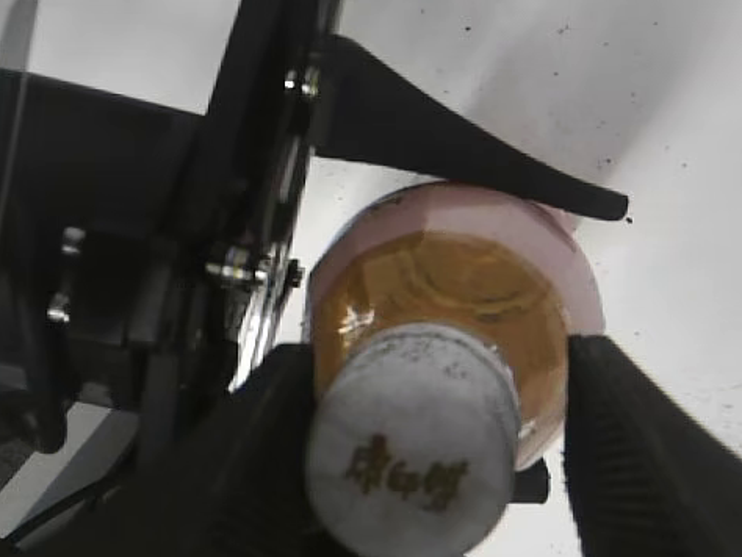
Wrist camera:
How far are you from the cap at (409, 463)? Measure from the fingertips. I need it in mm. 22
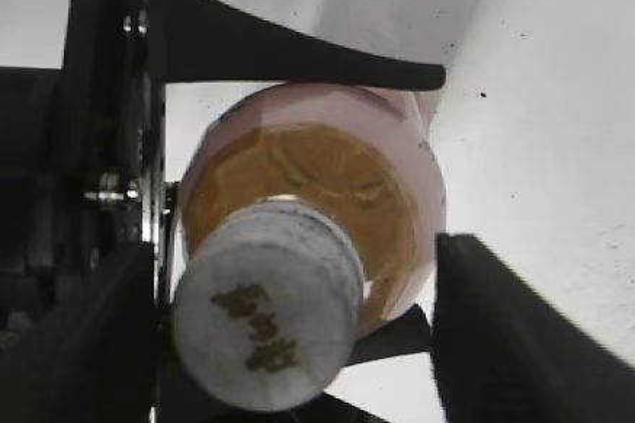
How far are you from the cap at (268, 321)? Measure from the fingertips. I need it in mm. 13
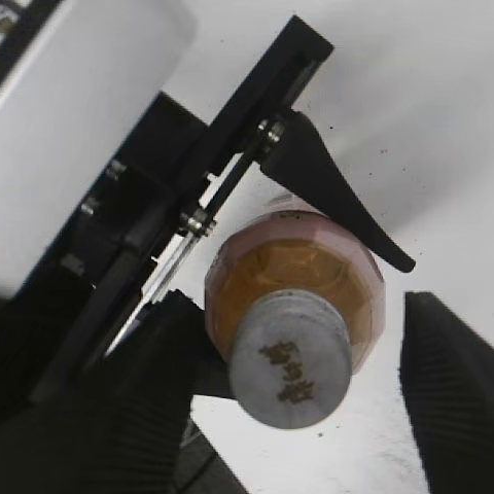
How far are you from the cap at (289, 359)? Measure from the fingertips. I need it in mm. 8
